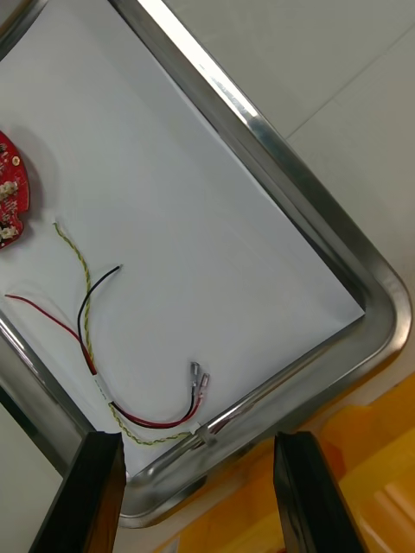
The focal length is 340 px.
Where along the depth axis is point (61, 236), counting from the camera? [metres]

0.25 m

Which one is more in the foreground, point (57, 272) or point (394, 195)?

point (394, 195)

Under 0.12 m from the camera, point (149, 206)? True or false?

false

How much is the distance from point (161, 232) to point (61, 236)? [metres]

0.07 m

